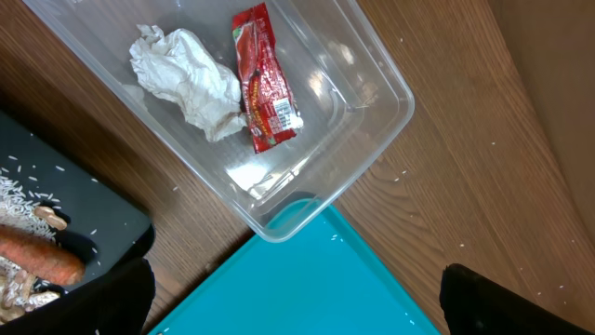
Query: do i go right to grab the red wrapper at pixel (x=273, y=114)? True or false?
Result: False
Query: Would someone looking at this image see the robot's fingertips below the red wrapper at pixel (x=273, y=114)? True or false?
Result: True
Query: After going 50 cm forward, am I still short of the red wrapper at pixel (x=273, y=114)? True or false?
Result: False
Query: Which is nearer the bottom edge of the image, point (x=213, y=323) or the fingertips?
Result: Point (x=213, y=323)
